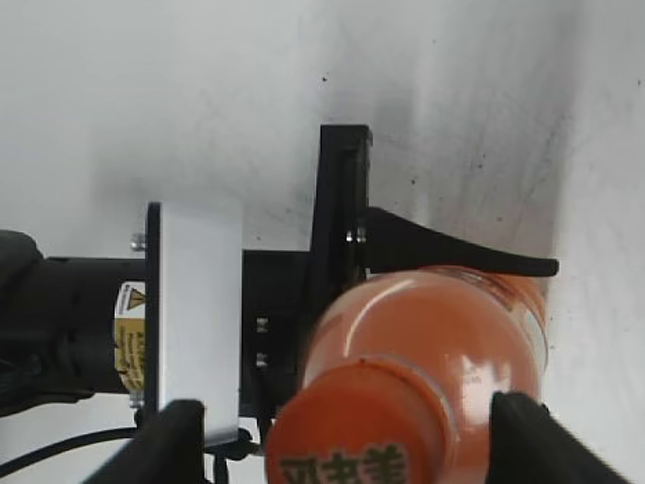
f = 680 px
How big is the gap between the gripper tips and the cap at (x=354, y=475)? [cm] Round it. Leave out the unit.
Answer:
1
